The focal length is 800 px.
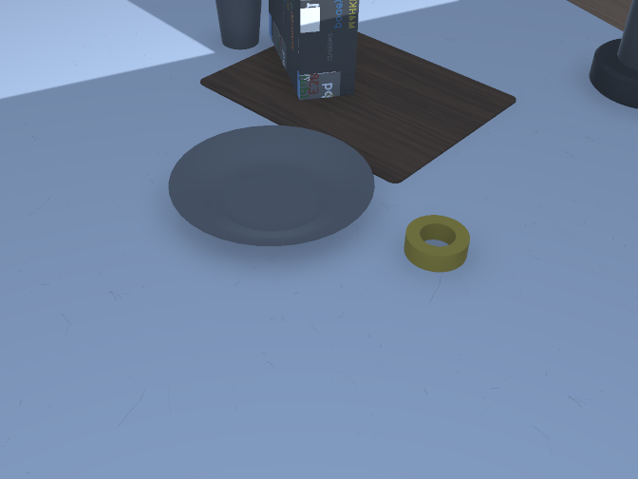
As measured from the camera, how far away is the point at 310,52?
2.870 feet

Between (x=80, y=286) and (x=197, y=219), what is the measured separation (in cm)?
11.6

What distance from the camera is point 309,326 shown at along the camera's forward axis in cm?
64.3

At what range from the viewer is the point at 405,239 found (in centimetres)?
70.5

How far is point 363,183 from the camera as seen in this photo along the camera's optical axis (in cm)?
76.3

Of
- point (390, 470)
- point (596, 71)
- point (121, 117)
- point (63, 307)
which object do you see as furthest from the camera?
point (596, 71)

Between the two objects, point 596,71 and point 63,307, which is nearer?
point 63,307

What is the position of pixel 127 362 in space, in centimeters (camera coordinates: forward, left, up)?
(61.0, 14.5, -9.3)

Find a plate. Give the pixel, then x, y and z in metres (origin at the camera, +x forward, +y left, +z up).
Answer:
(272,185), at (0.781, 0.046, 0.052)

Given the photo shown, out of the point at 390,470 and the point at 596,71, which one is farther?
the point at 596,71

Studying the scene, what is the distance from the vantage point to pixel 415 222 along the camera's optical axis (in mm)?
717

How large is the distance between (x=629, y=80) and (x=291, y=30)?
387mm

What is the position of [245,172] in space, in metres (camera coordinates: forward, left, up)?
(0.797, 0.073, 0.066)

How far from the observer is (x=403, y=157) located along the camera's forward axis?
0.827m

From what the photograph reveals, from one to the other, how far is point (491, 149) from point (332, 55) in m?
0.203

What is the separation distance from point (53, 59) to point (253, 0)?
0.251 m

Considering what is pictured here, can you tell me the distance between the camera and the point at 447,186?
793 millimetres

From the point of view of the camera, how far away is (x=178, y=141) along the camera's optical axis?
0.845 metres
